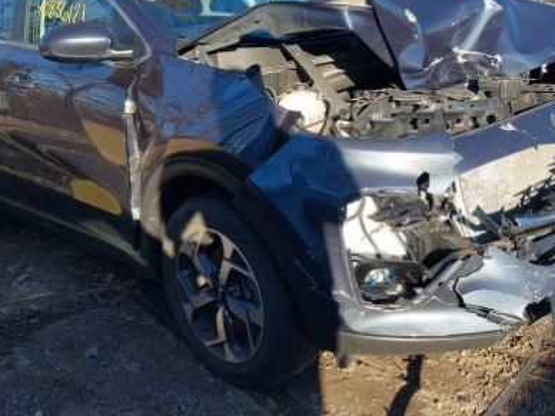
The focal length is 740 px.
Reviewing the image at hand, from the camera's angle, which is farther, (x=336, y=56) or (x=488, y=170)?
(x=336, y=56)

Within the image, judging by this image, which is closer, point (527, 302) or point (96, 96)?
point (527, 302)

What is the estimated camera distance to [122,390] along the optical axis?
10.7 ft

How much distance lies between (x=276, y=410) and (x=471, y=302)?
99 centimetres

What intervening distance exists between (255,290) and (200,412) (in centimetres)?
59

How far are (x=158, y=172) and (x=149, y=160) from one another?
3.0 inches

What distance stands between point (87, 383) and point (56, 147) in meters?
1.24

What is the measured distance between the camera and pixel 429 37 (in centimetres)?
313

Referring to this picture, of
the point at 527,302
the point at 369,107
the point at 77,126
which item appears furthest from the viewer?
the point at 77,126

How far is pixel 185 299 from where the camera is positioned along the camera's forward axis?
3.27m

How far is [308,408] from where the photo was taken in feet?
9.95

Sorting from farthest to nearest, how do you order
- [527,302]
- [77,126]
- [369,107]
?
[77,126], [369,107], [527,302]

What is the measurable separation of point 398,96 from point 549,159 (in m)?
0.65

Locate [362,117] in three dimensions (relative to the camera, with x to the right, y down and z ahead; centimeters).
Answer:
(34, -36, 291)

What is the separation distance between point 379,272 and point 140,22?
5.57 ft

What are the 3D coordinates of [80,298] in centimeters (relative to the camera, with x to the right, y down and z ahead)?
(-112, 51, 420)

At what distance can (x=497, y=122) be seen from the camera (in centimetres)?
293

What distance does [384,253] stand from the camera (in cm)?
253

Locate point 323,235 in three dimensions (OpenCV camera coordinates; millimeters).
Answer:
(157, 92, 2515)

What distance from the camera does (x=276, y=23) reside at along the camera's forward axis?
307 centimetres

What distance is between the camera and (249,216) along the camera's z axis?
275 centimetres

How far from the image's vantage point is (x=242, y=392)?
315 cm

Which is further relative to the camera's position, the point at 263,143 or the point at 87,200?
the point at 87,200
